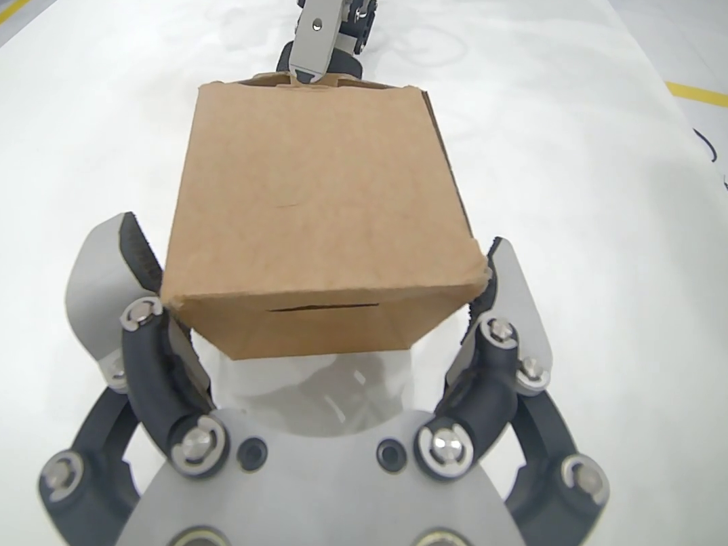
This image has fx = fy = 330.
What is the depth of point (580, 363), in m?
0.15
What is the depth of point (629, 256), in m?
0.18
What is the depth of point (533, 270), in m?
0.17
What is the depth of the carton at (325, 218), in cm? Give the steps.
True size ~ 8.1 cm
Edges: (172, 222), (466, 216)
Size in pixels = sqrt((466 - 172)**2 + (222 - 216)**2) = 294 px
Depth = focal length * true size / size in pixels = 330 * 8.1 / 294 = 9.1 cm
